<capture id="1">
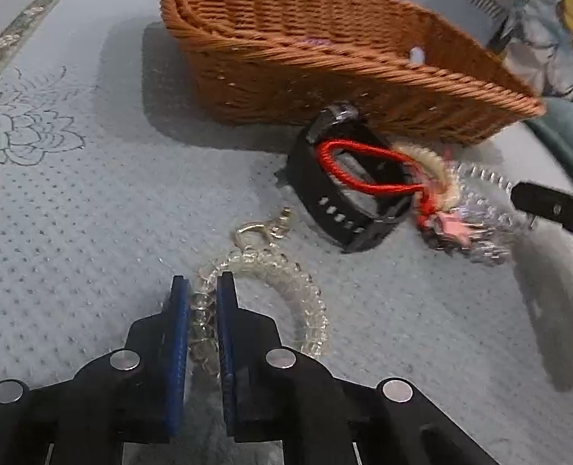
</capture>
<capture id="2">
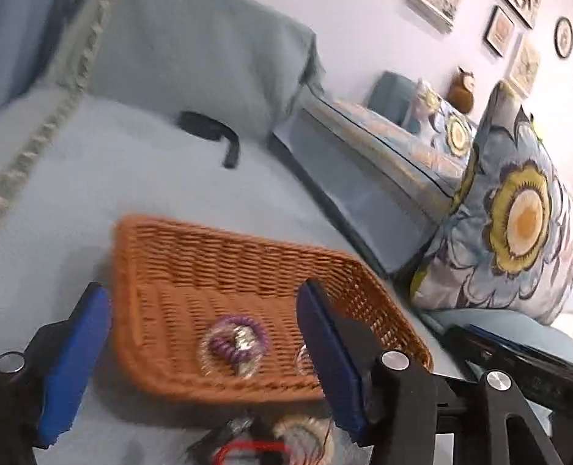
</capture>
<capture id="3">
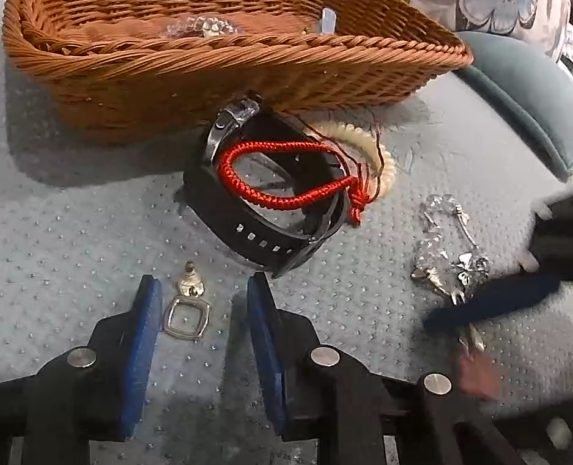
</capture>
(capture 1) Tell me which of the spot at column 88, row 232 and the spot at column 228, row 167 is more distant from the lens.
The spot at column 228, row 167.
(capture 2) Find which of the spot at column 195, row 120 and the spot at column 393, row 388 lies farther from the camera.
the spot at column 195, row 120
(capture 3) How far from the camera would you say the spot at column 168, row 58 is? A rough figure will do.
That's 11 cm.
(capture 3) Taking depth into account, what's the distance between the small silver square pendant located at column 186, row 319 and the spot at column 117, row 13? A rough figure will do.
Roughly 23 cm.
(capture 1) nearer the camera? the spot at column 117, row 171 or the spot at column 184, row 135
The spot at column 117, row 171 is in front.
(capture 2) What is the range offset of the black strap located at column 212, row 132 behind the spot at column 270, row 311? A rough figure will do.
64 cm behind.
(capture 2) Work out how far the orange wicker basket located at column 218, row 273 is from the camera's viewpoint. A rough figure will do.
38 cm or so.
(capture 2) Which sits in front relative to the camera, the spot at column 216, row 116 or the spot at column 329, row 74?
Looks like the spot at column 216, row 116.
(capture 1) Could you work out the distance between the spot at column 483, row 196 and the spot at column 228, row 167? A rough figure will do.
Straight line: 18 cm.
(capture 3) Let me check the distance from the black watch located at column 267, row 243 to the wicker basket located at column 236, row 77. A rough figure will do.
Close to 7 cm.
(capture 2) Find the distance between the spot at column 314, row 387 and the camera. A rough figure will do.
Close to 25 cm.
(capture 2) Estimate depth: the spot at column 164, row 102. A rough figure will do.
Roughly 104 cm.
